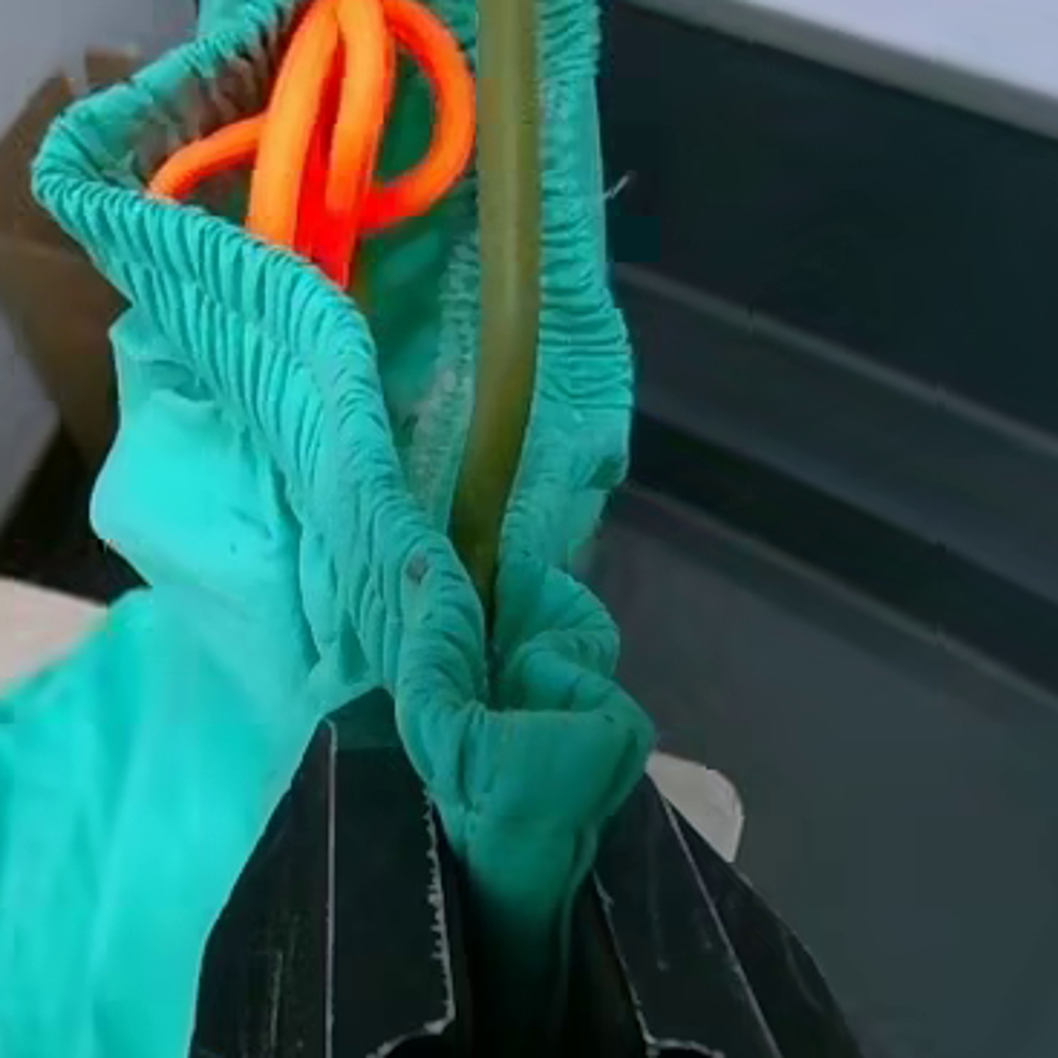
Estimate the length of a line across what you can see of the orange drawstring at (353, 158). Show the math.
Actual size ≈ 2.0 cm
Endpoints: (272, 84), (417, 216)
Size in the image = √((417 − 272)² + (216 − 84)²) = 196 px
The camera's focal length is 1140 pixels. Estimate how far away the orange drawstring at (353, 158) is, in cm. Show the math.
Distance = focal length × actual size / size in the image = 1140 × 2.0 / 196 = 11.6 cm
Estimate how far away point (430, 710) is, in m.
0.071
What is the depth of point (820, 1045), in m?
0.061
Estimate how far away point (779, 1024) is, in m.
0.062
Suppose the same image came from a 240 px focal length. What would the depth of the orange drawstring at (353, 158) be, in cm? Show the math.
Distance = focal length × actual size / size in the image = 240 × 2.0 / 196 = 2.4 cm
